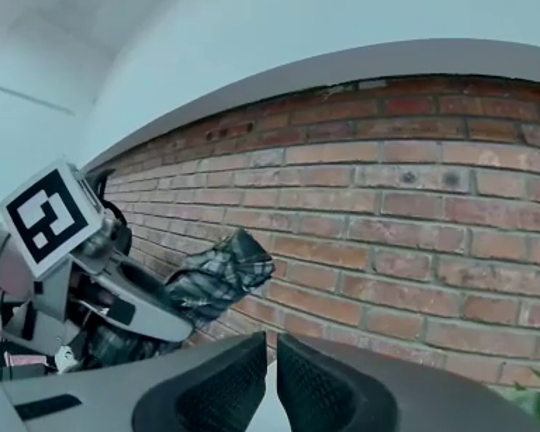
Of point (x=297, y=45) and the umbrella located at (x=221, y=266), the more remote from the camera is point (x=297, y=45).
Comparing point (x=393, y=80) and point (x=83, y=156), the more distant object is point (x=83, y=156).
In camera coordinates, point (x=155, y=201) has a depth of 950mm.
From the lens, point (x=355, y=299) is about 399mm away.
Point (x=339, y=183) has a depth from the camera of 464mm.
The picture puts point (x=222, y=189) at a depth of 681mm.
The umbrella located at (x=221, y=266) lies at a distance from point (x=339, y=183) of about 361mm.
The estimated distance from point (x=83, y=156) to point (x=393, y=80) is 2658mm.
